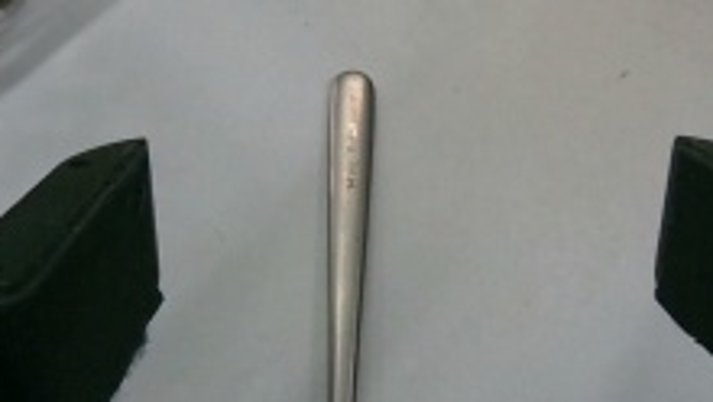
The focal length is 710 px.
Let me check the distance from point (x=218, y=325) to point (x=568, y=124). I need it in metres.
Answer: I'd say 0.117 metres.
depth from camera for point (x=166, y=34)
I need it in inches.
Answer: Close to 8.4 inches.
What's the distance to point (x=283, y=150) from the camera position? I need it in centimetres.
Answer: Around 20.4 centimetres.
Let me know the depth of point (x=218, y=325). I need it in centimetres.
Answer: I'd say 18.7 centimetres.
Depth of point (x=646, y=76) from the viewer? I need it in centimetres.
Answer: 21.9 centimetres.
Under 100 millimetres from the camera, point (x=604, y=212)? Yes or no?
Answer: No.
